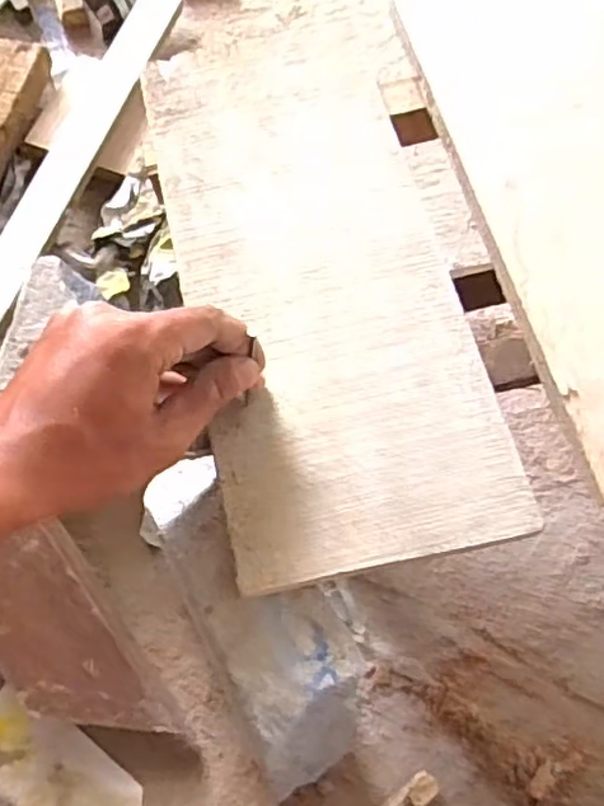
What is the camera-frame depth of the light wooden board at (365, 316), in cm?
40.2
